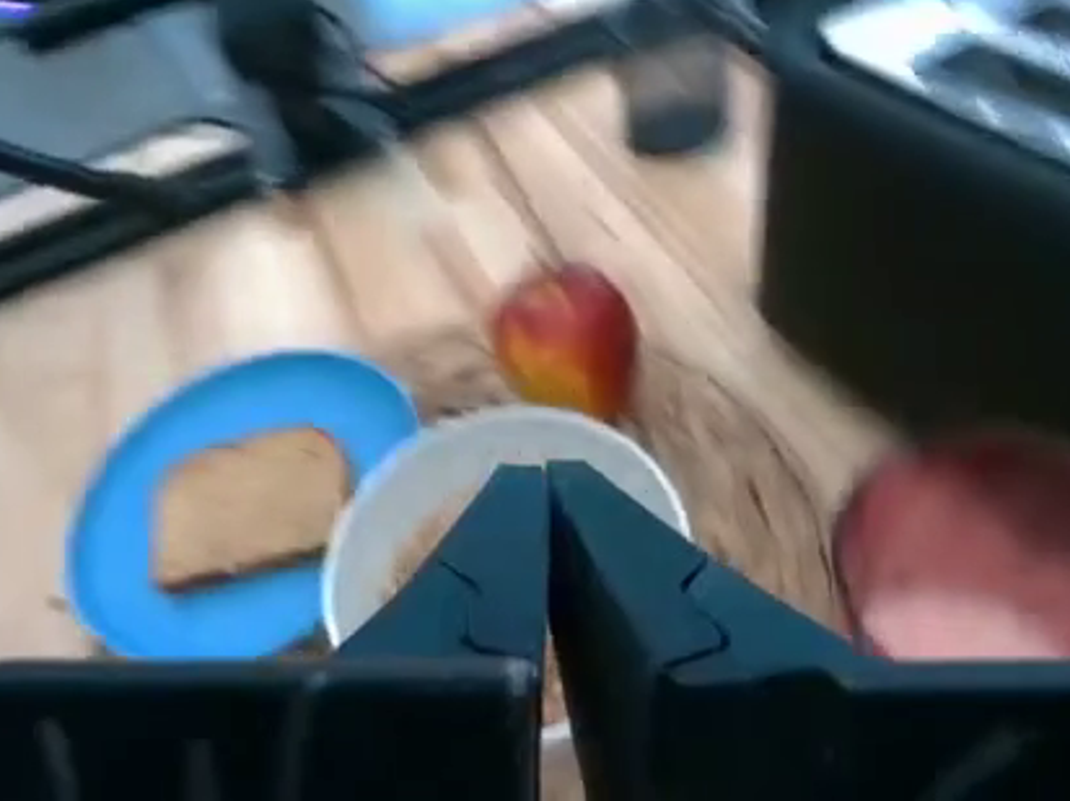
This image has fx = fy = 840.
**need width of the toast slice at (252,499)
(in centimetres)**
Around 11 cm, I'd say.

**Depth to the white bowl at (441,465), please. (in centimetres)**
Close to 39 cm.

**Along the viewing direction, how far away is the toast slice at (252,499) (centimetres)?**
Roughly 46 cm.

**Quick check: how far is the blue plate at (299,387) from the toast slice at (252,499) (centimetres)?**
Roughly 8 cm.

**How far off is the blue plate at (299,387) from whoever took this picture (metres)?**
Around 0.51 m.

